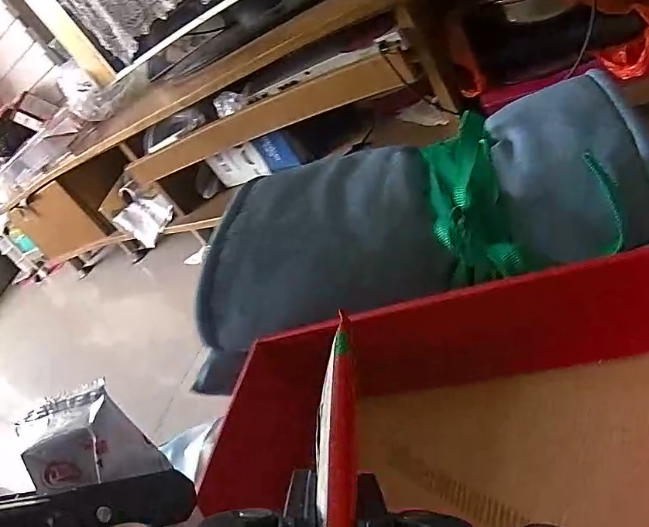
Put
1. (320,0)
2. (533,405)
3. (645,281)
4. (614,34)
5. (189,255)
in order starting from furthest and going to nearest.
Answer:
(189,255) → (320,0) → (614,34) → (533,405) → (645,281)

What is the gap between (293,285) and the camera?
1.296 ft

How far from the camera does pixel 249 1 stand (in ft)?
3.706

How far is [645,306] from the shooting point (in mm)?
260

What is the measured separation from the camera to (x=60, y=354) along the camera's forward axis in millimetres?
1550

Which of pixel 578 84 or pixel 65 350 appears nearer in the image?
pixel 578 84

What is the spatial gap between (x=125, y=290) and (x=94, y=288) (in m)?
0.259

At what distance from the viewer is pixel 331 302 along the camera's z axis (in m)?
0.383

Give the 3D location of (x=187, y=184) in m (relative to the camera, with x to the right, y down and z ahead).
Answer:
(-0.310, -0.186, 1.286)

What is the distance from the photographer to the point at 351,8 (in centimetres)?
78.8

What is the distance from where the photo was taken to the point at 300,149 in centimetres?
109.7

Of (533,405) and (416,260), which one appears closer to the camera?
(533,405)

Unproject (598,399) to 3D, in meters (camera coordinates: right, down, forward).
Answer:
(0.148, 0.070, 0.279)

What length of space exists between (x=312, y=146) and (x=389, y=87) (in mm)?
316

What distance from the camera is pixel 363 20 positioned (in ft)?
2.595

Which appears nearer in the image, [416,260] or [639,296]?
[639,296]

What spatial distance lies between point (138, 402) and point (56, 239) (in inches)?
33.13

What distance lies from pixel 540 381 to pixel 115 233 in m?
1.441

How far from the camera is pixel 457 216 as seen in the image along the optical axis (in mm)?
365

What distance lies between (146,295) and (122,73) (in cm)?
57.1

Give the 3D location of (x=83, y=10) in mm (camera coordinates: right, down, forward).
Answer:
(-548, -603, 1158)

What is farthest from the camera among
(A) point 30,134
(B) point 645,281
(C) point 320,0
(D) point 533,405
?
(A) point 30,134

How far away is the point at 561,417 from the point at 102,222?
1.490 metres
